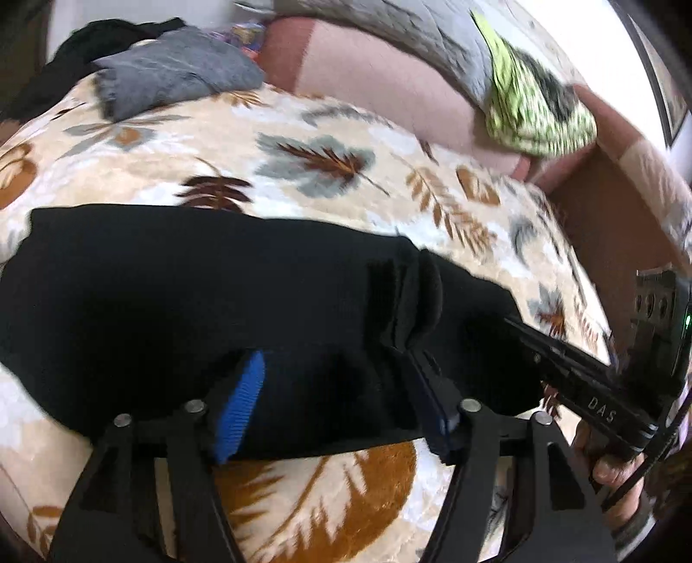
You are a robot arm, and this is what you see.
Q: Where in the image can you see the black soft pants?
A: (182,294)
